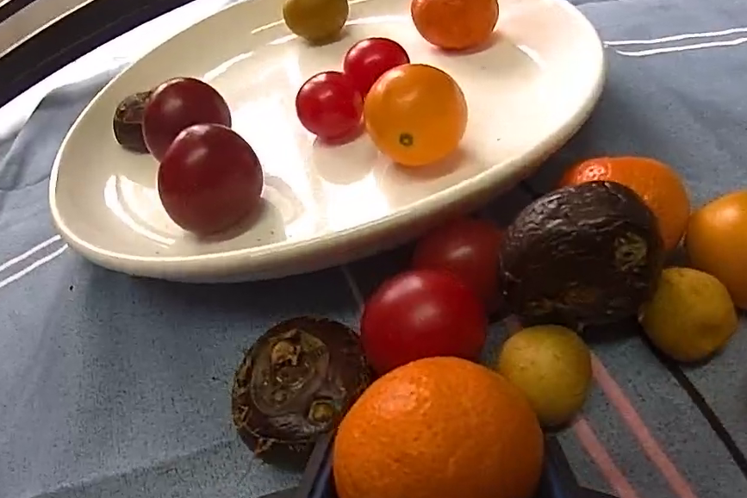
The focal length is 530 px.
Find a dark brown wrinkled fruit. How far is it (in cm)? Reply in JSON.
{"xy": [297, 380], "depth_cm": 13.1}
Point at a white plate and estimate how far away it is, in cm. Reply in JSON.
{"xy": [336, 205], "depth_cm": 18.6}
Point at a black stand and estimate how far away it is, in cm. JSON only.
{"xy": [39, 50], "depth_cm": 29.8}
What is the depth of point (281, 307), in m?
0.169
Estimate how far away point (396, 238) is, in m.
0.145
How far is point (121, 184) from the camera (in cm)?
21.0
